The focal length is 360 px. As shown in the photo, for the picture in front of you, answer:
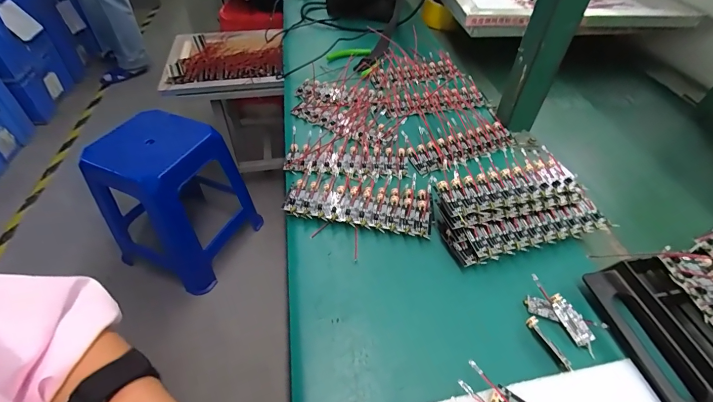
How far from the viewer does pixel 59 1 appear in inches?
78.06

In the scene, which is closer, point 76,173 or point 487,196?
point 487,196

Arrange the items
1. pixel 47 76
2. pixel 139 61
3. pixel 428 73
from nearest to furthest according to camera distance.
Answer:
pixel 428 73, pixel 47 76, pixel 139 61

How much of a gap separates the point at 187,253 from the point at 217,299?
18.9cm

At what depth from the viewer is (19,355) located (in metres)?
0.221

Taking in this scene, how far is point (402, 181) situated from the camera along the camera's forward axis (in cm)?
42.9

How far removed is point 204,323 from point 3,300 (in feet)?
3.409

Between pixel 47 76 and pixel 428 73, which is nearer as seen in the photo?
pixel 428 73

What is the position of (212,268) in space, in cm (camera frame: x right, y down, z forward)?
(-47.0, 21.9, 115.9)

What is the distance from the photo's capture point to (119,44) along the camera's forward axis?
2.084 metres

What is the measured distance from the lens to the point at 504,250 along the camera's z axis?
1.153ft

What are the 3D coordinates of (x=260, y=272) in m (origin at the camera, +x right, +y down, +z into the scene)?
(-0.319, 0.236, 1.177)

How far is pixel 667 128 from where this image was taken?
589 mm

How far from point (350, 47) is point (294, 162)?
0.323 metres

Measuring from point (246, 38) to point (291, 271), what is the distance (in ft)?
3.953

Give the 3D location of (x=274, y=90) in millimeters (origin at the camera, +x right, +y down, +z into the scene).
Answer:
(-270, -361, 1165)

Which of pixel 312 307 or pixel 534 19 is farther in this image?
pixel 534 19

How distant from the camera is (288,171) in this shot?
447 millimetres

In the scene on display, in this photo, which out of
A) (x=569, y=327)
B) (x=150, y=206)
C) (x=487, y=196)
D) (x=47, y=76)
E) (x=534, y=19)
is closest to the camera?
(x=569, y=327)

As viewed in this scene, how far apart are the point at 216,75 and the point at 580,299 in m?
1.116

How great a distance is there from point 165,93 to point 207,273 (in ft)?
1.921

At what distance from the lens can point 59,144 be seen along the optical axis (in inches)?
70.41

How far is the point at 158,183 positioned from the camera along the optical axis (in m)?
0.942
